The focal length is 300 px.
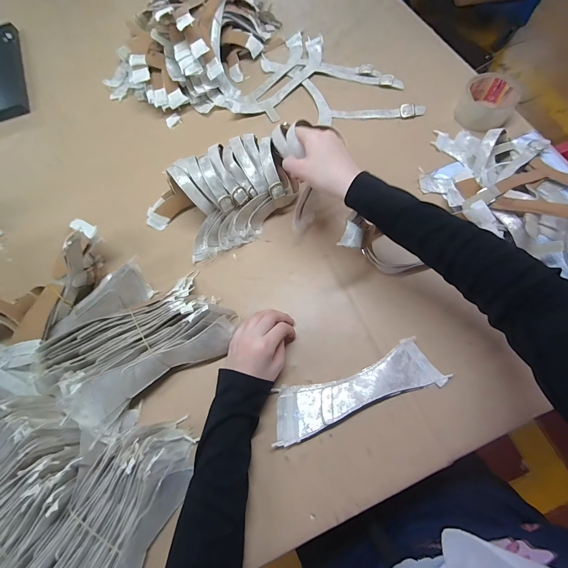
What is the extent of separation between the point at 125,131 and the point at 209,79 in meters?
0.201

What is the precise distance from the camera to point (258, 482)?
0.372 m

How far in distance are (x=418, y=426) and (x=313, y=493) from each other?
0.511ft

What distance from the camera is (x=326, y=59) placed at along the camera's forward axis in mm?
646

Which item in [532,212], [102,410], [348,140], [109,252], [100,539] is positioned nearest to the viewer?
[100,539]

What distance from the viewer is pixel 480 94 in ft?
1.882

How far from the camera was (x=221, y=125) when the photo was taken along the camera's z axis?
599 millimetres

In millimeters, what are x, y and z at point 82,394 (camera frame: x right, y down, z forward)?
(-246, 135, 366)

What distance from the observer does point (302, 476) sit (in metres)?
0.373

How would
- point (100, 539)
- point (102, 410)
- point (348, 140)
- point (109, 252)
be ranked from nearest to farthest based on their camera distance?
1. point (100, 539)
2. point (102, 410)
3. point (109, 252)
4. point (348, 140)

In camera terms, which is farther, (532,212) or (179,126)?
(179,126)

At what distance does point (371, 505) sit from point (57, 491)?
1.173 feet

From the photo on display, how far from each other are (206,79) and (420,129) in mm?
424

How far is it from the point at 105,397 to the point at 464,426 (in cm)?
45.7

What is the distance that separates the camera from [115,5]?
2.307ft

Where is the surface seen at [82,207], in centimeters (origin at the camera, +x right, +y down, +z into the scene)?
(-37.5, -14.2, 55.8)

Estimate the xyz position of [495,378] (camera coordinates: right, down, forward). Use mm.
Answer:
(279, 124, 394)

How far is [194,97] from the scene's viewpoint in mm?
599

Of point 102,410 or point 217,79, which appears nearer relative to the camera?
point 102,410

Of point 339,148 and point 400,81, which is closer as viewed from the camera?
point 339,148

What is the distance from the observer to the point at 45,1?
75.2cm

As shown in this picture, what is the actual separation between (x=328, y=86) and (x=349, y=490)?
2.300 ft

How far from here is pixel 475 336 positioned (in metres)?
0.418
